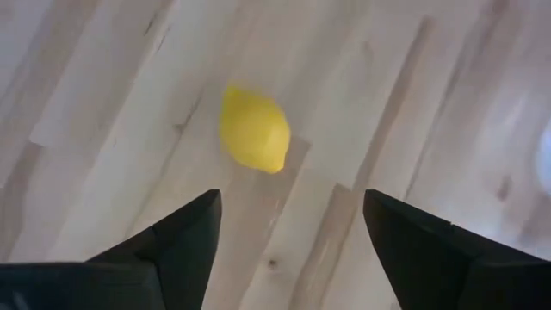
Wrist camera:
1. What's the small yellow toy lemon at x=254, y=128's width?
About 4.6 centimeters, judging by the image.
